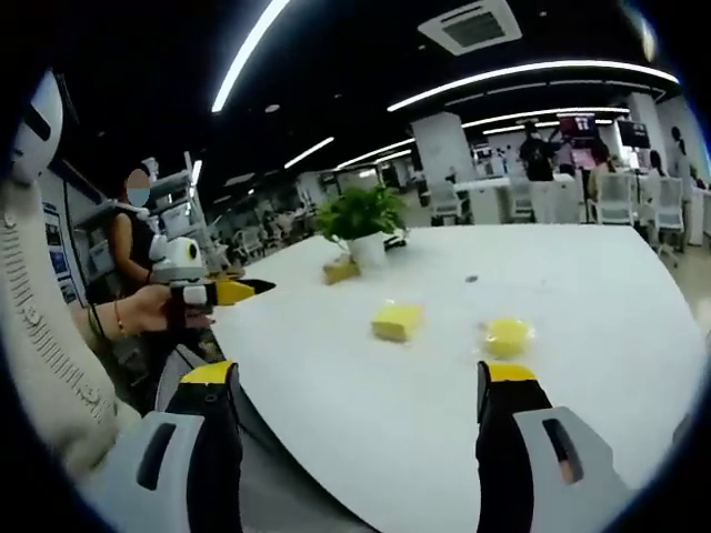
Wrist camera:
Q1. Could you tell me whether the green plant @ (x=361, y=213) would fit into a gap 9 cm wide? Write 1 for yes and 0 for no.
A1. 0

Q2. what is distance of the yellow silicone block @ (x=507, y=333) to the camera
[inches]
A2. 12.6

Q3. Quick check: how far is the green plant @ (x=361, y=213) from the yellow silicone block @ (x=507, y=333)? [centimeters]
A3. 64.6

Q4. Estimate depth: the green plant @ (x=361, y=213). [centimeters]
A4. 84.5

